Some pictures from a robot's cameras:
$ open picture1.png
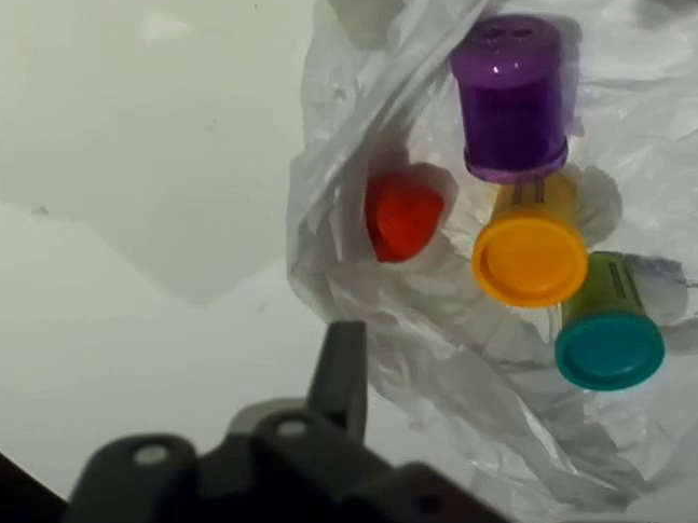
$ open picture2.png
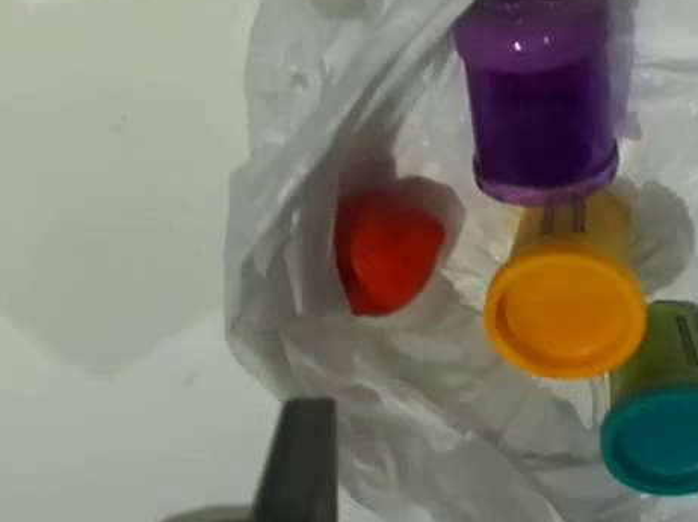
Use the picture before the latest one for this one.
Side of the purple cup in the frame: right.
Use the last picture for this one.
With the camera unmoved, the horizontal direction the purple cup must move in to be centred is left.
